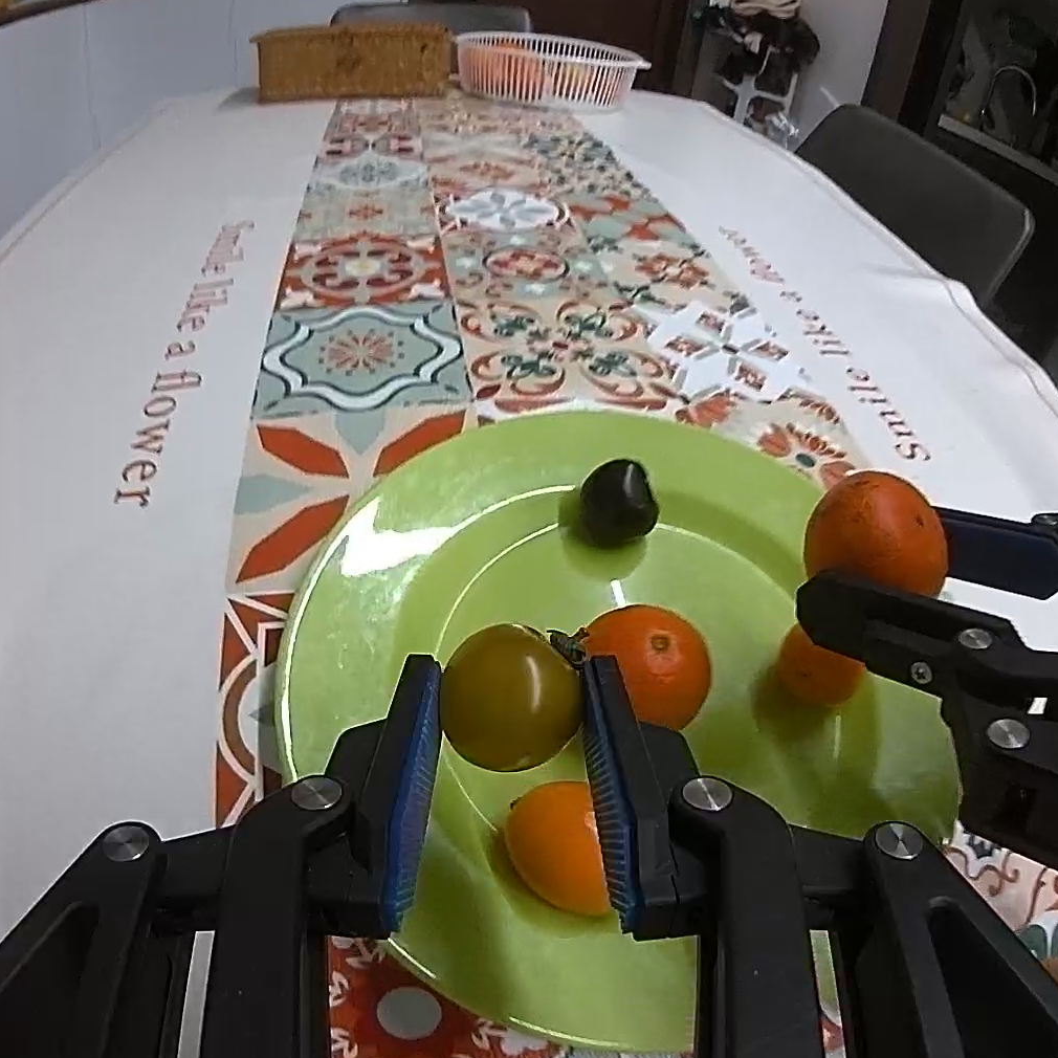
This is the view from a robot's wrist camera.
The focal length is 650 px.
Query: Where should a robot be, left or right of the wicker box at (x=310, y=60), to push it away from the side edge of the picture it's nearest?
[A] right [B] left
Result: B
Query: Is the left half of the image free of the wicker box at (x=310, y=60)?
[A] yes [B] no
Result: B
